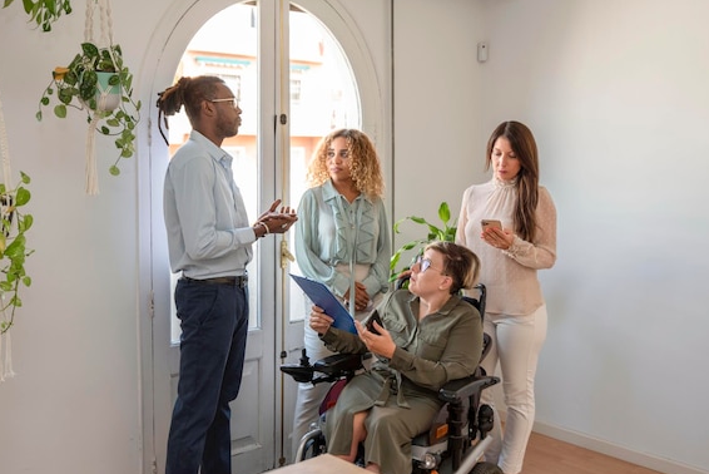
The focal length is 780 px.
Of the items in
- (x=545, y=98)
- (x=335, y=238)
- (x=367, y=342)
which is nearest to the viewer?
(x=367, y=342)

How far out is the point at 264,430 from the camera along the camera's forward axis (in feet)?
11.6

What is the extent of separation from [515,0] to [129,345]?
108 inches

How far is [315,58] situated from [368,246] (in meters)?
0.95

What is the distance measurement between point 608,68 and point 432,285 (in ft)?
5.65

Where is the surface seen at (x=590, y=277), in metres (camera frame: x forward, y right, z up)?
(3.98, 1.20, -0.21)

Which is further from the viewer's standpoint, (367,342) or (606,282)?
(606,282)

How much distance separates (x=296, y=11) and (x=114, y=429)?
76.8 inches

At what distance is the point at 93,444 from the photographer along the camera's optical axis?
9.78 ft

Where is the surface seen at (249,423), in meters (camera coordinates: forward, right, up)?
(3.49, -0.47, -0.83)

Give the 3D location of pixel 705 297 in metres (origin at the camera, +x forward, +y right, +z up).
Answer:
(3.52, 1.58, -0.27)

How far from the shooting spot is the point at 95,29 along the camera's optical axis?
2.87 meters

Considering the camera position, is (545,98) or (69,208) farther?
(545,98)

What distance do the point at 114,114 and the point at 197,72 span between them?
0.53 meters

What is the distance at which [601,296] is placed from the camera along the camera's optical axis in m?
3.93

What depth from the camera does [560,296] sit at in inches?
162

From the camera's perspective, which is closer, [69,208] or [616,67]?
[69,208]

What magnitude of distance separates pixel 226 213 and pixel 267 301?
73cm

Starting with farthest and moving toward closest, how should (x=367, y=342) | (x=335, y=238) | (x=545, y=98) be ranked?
(x=545, y=98) → (x=335, y=238) → (x=367, y=342)

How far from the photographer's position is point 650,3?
3.69 meters

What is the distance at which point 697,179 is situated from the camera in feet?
11.6

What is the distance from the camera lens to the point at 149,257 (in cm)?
308

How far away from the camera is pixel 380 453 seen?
8.45ft
